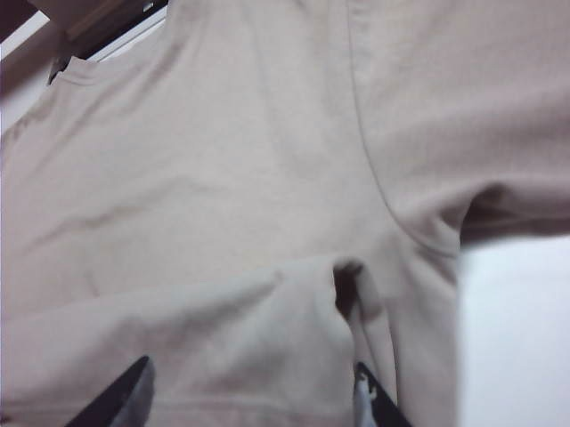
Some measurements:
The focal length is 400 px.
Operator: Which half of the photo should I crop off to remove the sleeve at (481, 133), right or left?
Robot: Right
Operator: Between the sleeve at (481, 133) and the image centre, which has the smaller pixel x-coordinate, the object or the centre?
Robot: The centre
